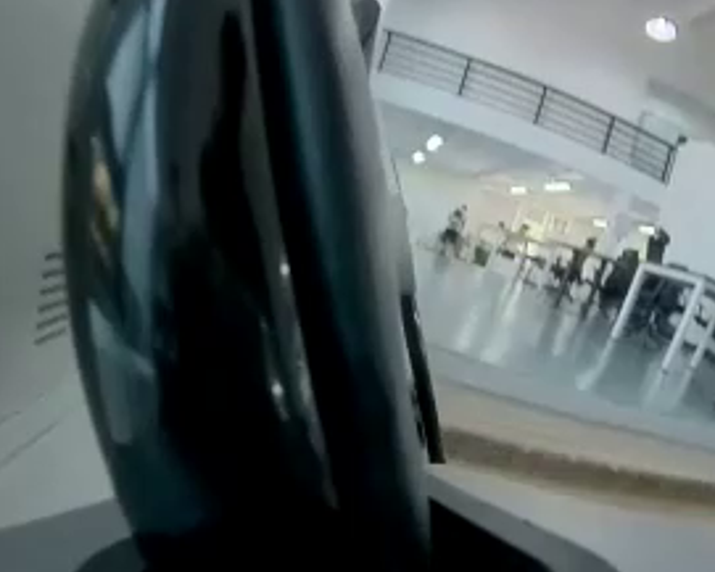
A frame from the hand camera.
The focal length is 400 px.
For the log: distance between the surface at (14, 90) and the surface at (550, 481) in m? Round it. Reply in plain English.
Answer: The vector from the surface at (14, 90) to the surface at (550, 481) has a length of 1.4 m.
For the log: distance between the surface at (463, 30) and the surface at (676, 90) in m? Round it. Reply in plain English.
Answer: The vector from the surface at (463, 30) to the surface at (676, 90) has a length of 4.2 m.
For the log: distance between the surface at (682, 164) and the surface at (618, 77) in m? Round it. Reply in plain English.
Answer: The vector from the surface at (682, 164) to the surface at (618, 77) has a length of 1.9 m.
Give me the range from the camera to the surface at (618, 77). Answer in m. Round it. Reply in plain English.
Answer: Relative to the camera, the surface at (618, 77) sits at a depth of 6.0 m.
